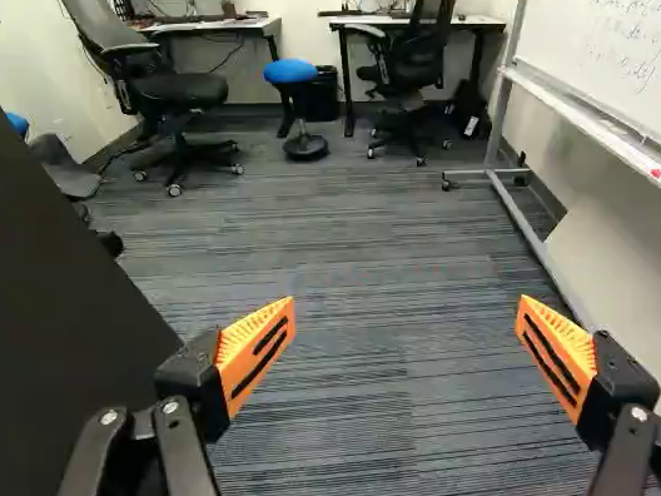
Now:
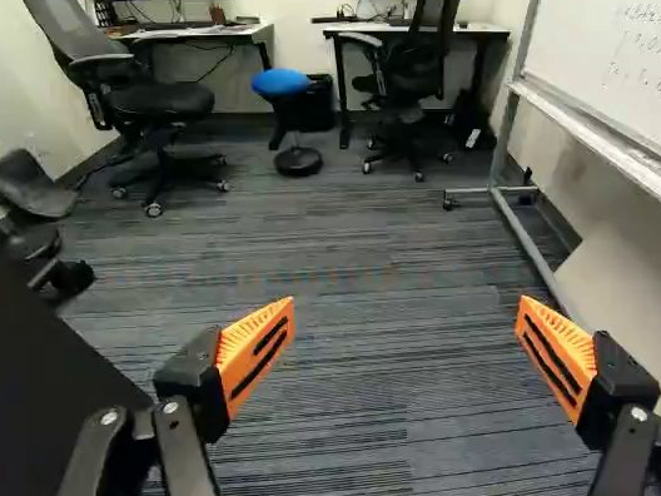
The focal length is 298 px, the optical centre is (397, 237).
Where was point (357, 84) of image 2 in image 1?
[361, 74]
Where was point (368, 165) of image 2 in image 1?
[372, 151]
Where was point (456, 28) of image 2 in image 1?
[454, 20]
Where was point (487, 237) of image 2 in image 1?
[483, 214]
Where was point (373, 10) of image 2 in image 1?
[376, 4]
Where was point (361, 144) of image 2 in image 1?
[364, 132]
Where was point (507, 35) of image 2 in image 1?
[503, 27]
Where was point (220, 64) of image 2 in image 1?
[232, 56]
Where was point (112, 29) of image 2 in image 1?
[131, 22]
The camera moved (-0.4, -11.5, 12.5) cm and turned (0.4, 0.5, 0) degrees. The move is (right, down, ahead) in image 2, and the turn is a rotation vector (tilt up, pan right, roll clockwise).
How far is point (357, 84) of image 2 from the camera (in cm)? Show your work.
Match in image 1: (361, 74)
Lens distortion: small
With the camera's turn undone = (361, 74) rotated by (-0.4, -0.5, 0) degrees = (358, 77)
Parallax in y = 77 - 84 = -7 px, too small to triangulate
Estimated depth ≈ 188.0 cm
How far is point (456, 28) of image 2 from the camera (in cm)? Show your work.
Match in image 1: (454, 20)
Lens distortion: small
With the camera's turn undone = (454, 20) rotated by (-0.4, -0.5, 0) degrees = (451, 24)
Parallax in x = 451 - 456 = -5 px, too small to triangulate
Estimated depth ≈ 201.8 cm
